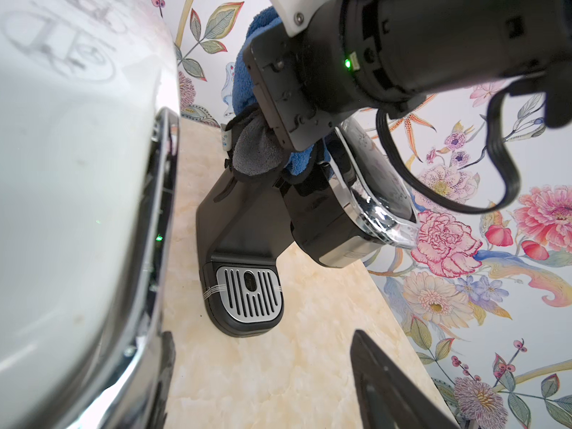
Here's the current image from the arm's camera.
What's the sideways correction so the jaws line up with the black coffee machine at [251, 222]? Tell me briefly.
Should be 15 mm left.
In gripper-forward terms, how far away is the black coffee machine at [251, 222] from the tips? Tell me briefly.
It's 178 mm.
